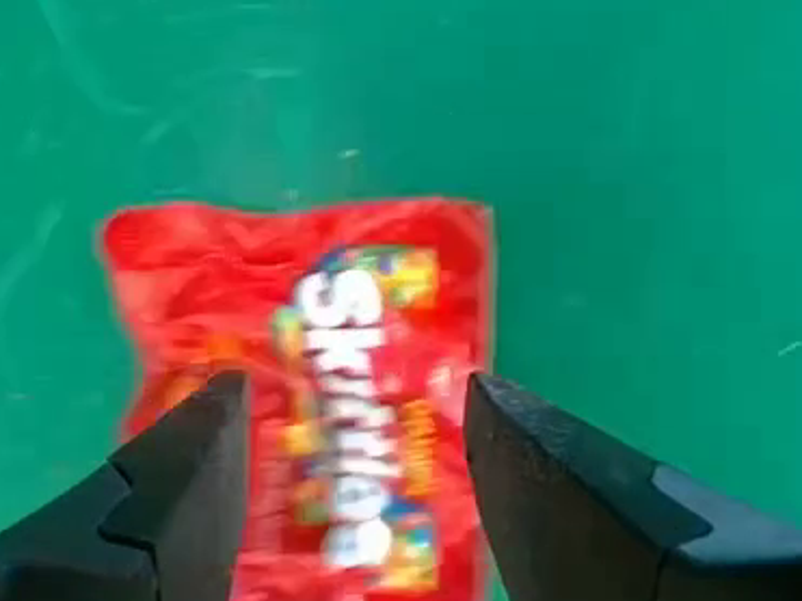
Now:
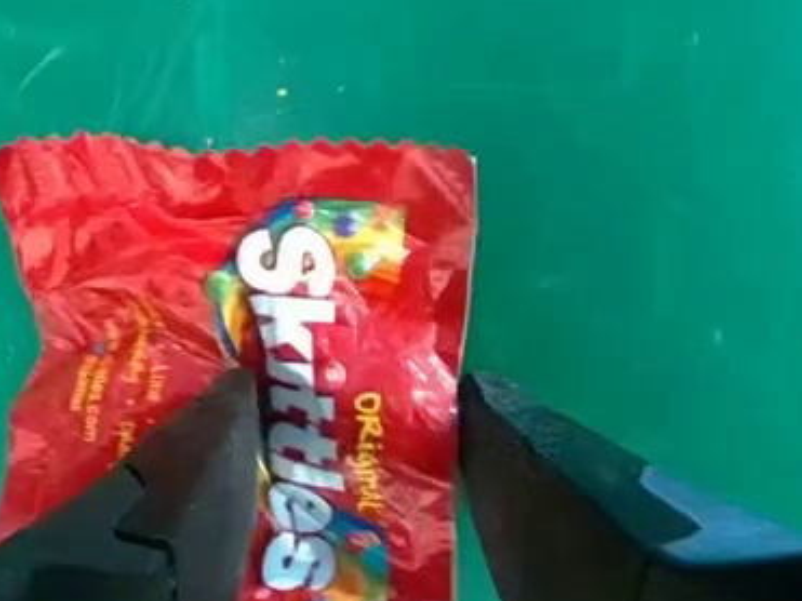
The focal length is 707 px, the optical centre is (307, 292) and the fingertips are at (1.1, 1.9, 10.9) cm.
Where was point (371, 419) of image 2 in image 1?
[425, 421]
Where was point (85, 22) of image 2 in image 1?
[187, 106]
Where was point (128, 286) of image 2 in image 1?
[213, 321]
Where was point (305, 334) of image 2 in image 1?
[360, 355]
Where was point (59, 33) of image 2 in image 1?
[167, 113]
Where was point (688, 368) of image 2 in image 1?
[682, 372]
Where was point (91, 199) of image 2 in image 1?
[183, 254]
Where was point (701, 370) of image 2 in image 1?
[693, 373]
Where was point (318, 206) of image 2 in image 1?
[364, 253]
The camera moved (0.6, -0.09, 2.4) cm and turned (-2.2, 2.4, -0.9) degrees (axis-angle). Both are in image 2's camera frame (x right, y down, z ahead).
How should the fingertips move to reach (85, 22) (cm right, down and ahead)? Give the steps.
Match in image 1: (187, 106)
Lens distortion: small
Corrected for the turn = (187, 106) rotated by (2.2, -2.4, 0.9) degrees = (158, 73)
Parallax in x = 158 - 85 = 73 px
Pixels from centre = 158 - 307 = -149 px
Depth = (focal length * move right - pixels from centre * move ahead) / parallax = (707 * 0.6 - (-149) * 2.4) / 73 = (424.2 - (-357.6)) / 73 = 781.8 / 73 = 10.7 cm
Right of the camera = (x - centre x) * depth / focal length = (85 - 307) * 10.7 / 707 = -3.4 cm
Down from the camera = (y - centre y) * depth / focal length = (22 - 292) * 10.7 / 707 = -4.1 cm
From the fingertips = (right, down, depth) - fingertips = (-3.4, -4.1, 10.7) - (1.1, 1.9, 10.9) = (-4.5, -6.0, -0.2) cm
Is that point where the fingertips would close? no
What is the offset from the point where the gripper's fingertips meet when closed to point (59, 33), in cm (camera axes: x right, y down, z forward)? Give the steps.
Match in image 1: (167, 113)
Lens distortion: small
Corrected for the turn = (167, 113) rotated by (2.2, -2.4, 0.9) degrees = (137, 80)
Parallax in x = 137 - 59 = 78 px
Pixels from centre = 137 - 307 = -170 px
Depth = (focal length * move right - pixels from centre * move ahead) / parallax = (707 * 0.6 - (-170) * 2.4) / 78 = (424.2 - (-408)) / 78 = 832.2 / 78 = 10.7 cm
Right of the camera = (x - centre x) * depth / focal length = (59 - 307) * 10.7 / 707 = -3.8 cm
Down from the camera = (y - centre y) * depth / focal length = (33 - 292) * 10.7 / 707 = -3.9 cm
From the fingertips = (right, down, depth) - fingertips = (-3.8, -3.9, 10.7) - (1.1, 1.9, 10.9) = (-4.9, -5.8, -0.2) cm
Is that point where the fingertips would close? no
